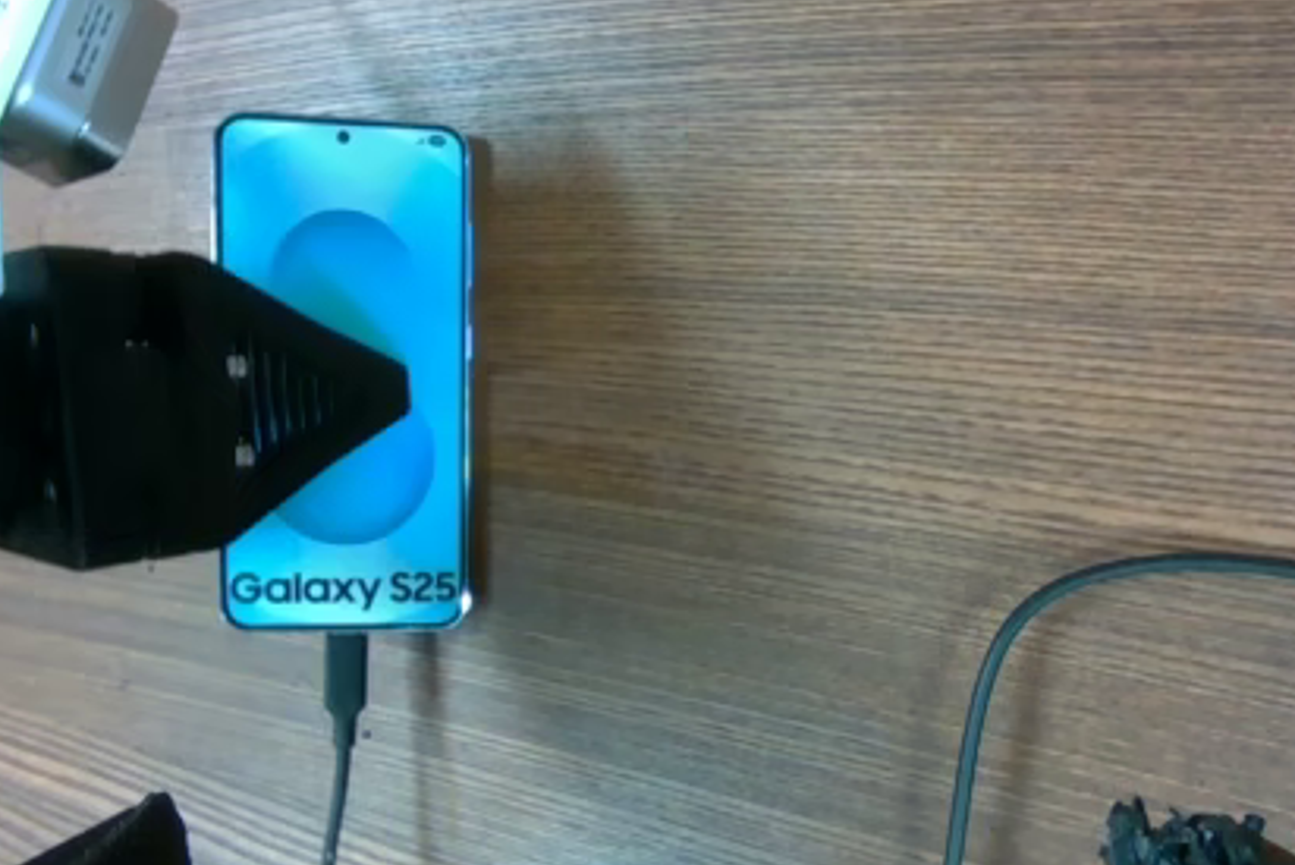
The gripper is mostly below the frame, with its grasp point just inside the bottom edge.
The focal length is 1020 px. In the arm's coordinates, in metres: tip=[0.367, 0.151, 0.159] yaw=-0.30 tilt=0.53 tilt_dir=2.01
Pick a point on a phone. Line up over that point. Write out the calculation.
Phone: pixel (344, 193)
Going straight down, the gripper lands at: (932, 600)
Error right in the image ≈ -0.151 m
Error up in the image ≈ 0.105 m
Image right, in the arm's axes = (cos(yaw), sin(yaw)) = (cos(-0.30), sin(-0.30)) = (0.955, -0.296)
Image up, in the arm's axes = (-sin(yaw), cos(yaw)) = (0.296, 0.955)
Move = error right · image right + error up · image up = -0.151 · (0.955, -0.296) + 0.105 · (0.296, 0.955) = (-0.113, 0.145) m
Goal = tip + move = (0.367, 0.151) + (-0.113, 0.145) = (0.254, 0.296) m
Length of the move = √((-0.113)² + 0.145²) = 0.184 m
Lined up before moving (within 0.02 m)? 0.184 ≥ 0.02, so no
